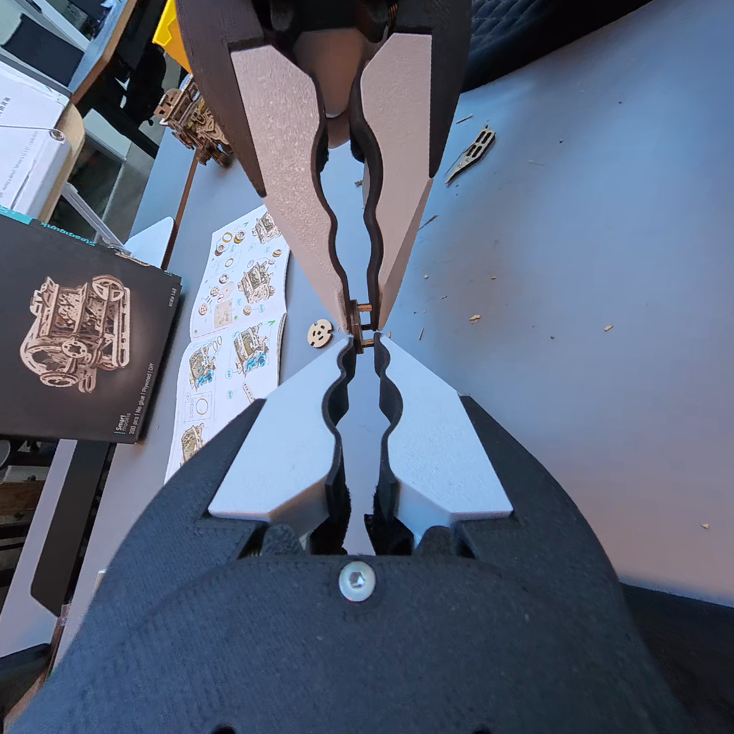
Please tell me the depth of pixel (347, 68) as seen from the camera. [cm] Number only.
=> 12.4
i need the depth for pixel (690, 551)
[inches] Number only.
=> 4.7
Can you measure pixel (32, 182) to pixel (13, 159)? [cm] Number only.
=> 3.5
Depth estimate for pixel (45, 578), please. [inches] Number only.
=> 14.1
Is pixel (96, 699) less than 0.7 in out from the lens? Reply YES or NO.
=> NO.
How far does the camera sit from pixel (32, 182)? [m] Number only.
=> 0.323
